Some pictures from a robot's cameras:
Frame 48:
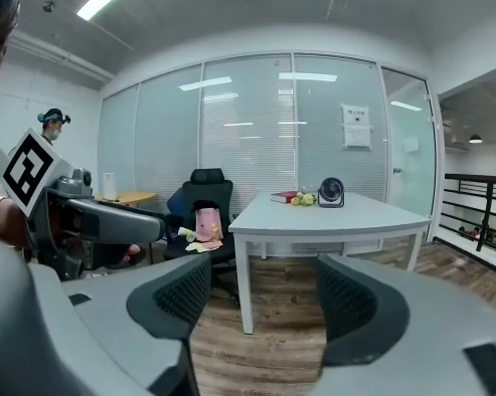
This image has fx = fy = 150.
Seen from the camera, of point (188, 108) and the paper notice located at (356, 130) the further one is point (188, 108).
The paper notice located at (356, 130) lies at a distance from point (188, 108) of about 199 centimetres.
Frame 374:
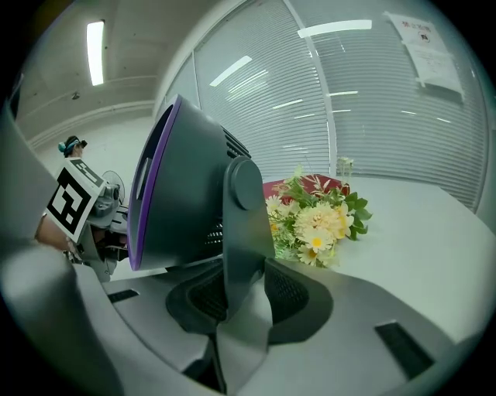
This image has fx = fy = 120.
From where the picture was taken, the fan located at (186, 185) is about 6 centimetres away.
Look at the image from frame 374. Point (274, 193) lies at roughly 31 centimetres from the camera.
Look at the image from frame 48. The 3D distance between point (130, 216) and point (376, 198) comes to 202 centimetres.
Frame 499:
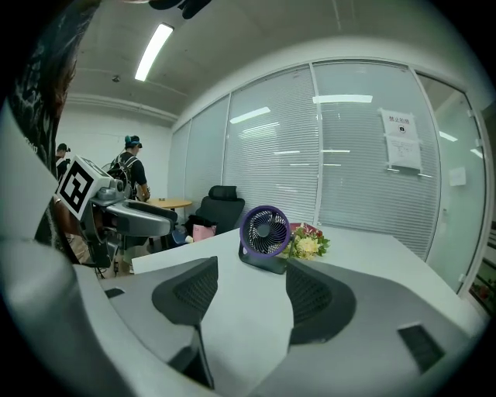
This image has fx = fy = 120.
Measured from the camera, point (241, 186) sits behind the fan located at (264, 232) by 96 centimetres.
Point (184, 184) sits 213 centimetres from the camera.
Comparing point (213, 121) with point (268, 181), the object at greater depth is point (213, 121).
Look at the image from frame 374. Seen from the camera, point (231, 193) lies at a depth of 8 centimetres.
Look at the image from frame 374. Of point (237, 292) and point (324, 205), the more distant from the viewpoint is point (324, 205).
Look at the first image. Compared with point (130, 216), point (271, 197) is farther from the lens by 108 centimetres.
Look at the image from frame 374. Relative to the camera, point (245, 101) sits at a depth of 70 centimetres.
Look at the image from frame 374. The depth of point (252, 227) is 10 centimetres.
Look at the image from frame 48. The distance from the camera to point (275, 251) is 173 centimetres.
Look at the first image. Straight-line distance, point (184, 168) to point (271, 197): 117 centimetres.
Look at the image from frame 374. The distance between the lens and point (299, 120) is 56 centimetres.
